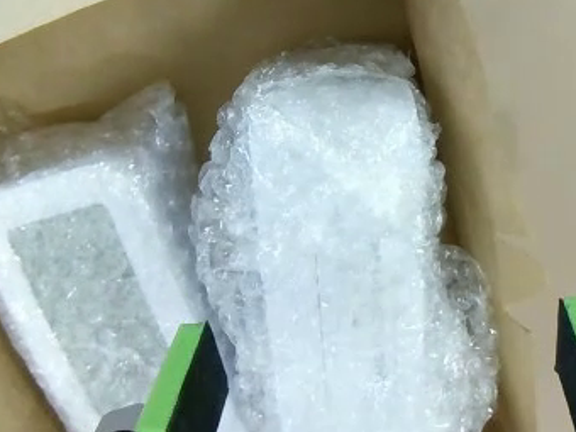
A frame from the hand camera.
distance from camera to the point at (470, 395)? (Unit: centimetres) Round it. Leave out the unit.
19
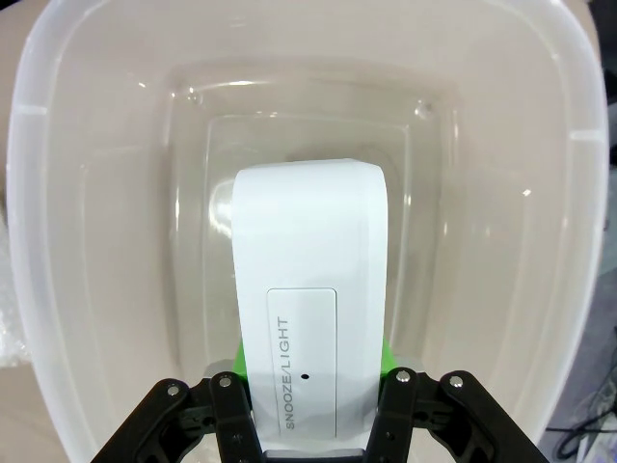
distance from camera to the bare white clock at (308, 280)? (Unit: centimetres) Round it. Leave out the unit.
9
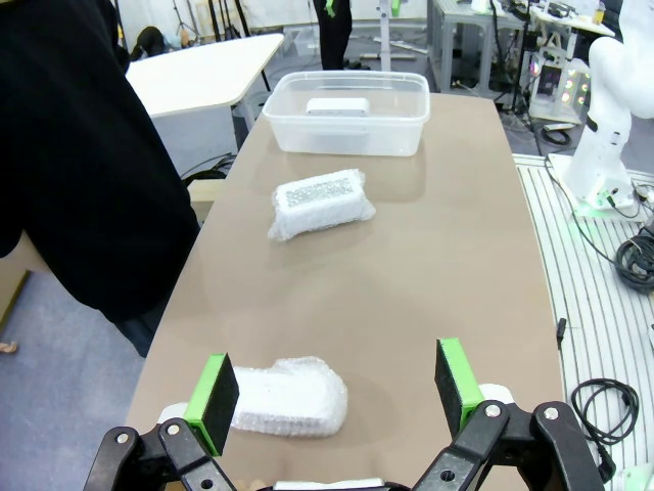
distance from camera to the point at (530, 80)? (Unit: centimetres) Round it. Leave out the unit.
213
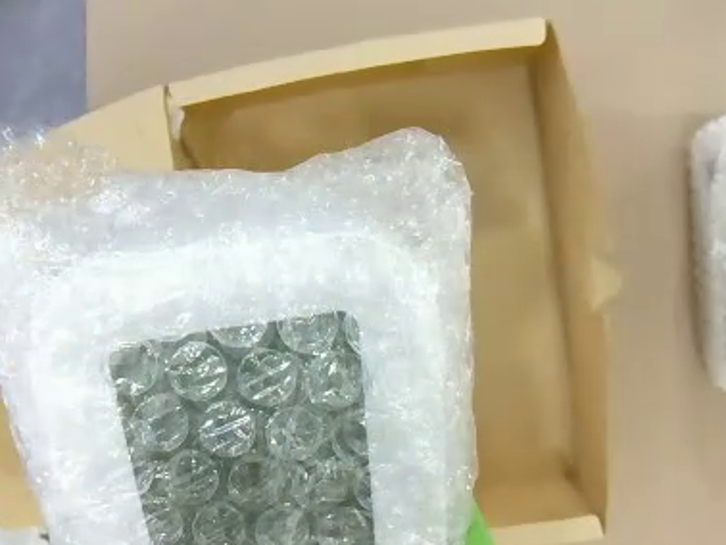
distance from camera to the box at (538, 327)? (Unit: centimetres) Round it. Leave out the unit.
39
